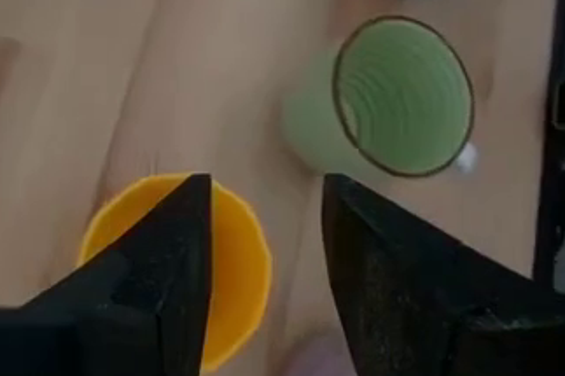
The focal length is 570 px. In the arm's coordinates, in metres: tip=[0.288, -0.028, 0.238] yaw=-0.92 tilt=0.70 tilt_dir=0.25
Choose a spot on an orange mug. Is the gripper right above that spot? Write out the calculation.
Orange mug: pixel (240, 256)
Spot straight below the gripper: (110, 249)
Gap right in the image ~ 0.050 m
Gap up in the image ~ -0.005 m
Image right, in the arm's axes = (cos(yaw), sin(yaw)) = (cos(-0.92), sin(-0.92)) = (0.606, -0.796)
Image up, in the arm's axes = (-sin(yaw), cos(yaw)) = (0.796, 0.606)
Move = gap right * image right + gap up * image up = 0.050 * (0.606, -0.796) + (-0.005) * (0.796, 0.606) = (0.026, -0.043) m
Goal = tip + move = (0.288, -0.028) + (0.026, -0.043) = (0.314, -0.071) m
Distance to move = sqrt(0.026**2 + (-0.043)**2) = 0.050 m
Lined up (within 0.02 m)? 0.050 >= 0.02, so no
